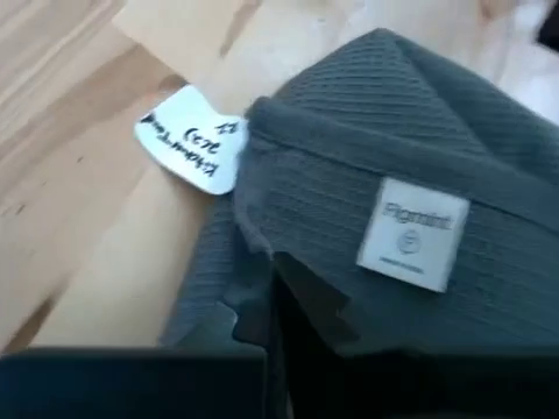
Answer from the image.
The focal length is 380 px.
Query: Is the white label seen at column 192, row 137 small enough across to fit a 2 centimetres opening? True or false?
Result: false
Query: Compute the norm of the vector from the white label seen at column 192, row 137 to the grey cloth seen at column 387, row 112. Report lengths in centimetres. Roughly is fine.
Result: approximately 8 centimetres
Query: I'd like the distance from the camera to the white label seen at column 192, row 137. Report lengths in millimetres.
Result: approximately 143 millimetres
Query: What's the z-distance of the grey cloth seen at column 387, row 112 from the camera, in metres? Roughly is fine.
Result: approximately 0.16 metres
